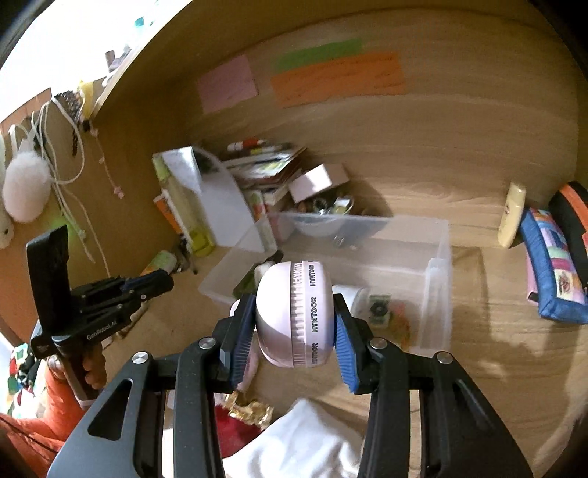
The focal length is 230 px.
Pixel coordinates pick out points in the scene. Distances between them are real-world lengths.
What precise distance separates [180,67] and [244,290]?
1.365 feet

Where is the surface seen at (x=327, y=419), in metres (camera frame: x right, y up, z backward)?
(0.032, -0.147, -0.151)

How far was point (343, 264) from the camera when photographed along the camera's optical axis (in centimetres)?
31.8

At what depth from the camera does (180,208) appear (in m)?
0.381

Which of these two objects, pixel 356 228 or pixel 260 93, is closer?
pixel 356 228

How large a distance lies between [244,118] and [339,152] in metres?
0.193

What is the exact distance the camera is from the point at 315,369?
213 mm

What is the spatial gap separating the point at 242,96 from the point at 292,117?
0.109 metres

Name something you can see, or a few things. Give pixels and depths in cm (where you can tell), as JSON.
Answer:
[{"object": "round pink case", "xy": [294, 312], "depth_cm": 9.8}, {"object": "clear plastic bin", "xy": [439, 294]}]

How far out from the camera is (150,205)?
0.414 metres

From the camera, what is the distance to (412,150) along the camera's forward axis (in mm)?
283

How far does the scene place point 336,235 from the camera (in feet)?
1.045

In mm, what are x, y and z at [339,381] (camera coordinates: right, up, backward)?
(49, -136, -196)

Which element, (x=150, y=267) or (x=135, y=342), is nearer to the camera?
(x=135, y=342)

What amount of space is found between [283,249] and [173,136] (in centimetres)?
36.9

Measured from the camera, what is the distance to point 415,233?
0.245 meters

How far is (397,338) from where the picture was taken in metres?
0.199

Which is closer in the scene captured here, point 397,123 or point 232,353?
point 232,353
